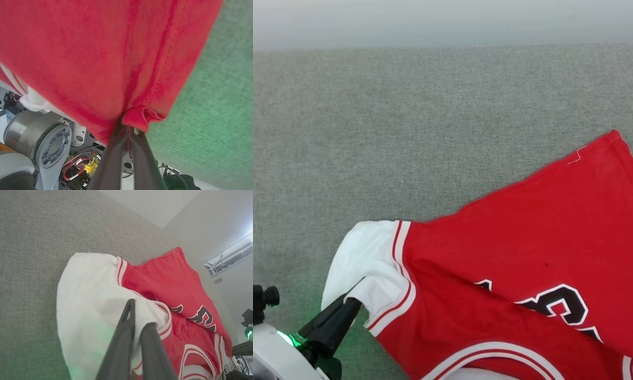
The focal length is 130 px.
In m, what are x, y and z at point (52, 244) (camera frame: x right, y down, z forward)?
(-0.078, -0.043, 0.145)

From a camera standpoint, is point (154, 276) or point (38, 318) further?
point (154, 276)

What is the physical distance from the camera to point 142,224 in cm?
33.4

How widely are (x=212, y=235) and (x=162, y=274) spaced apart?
102.2cm

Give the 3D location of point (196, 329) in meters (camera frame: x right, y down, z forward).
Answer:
(0.133, 0.086, 0.231)

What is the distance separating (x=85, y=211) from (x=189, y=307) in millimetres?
234

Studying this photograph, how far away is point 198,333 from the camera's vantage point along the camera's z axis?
232 millimetres

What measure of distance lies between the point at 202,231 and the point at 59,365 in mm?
1095

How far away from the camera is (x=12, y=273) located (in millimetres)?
111

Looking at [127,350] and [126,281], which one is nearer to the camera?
[127,350]

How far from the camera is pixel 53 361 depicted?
10.1cm

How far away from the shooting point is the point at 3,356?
87mm

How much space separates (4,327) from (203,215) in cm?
100.1

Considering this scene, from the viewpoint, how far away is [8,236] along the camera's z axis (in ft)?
0.401

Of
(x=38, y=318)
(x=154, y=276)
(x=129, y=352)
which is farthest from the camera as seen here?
(x=154, y=276)

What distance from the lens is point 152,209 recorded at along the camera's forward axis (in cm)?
60.7

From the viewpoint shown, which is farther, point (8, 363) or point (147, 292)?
point (147, 292)

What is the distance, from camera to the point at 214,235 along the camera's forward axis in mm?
969

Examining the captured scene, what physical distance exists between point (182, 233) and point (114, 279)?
91.0 cm

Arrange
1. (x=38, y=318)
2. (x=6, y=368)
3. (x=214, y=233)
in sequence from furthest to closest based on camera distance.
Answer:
(x=214, y=233)
(x=38, y=318)
(x=6, y=368)

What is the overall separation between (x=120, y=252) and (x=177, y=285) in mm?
135

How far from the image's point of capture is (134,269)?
0.602 feet

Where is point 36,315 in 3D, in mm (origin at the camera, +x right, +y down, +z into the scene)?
(-72, 25, 107)
